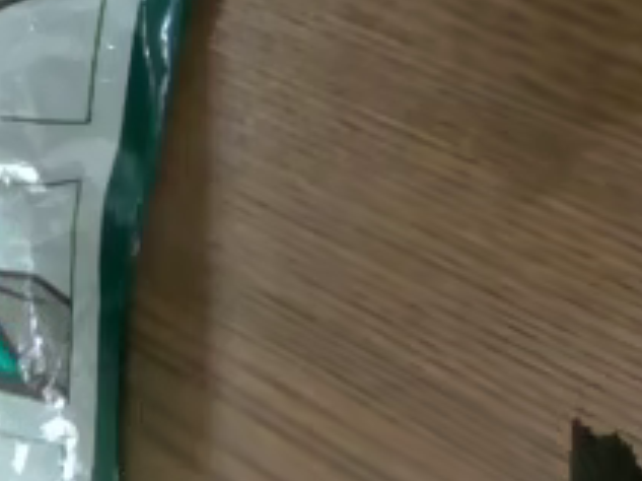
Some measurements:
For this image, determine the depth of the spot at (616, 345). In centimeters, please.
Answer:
12.6
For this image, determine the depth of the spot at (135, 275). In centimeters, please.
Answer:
15.6
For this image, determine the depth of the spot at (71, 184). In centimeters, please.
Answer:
13.2
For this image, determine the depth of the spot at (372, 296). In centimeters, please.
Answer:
13.9
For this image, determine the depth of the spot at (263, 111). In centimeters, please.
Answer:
13.2
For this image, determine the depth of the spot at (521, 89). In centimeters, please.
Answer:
11.5
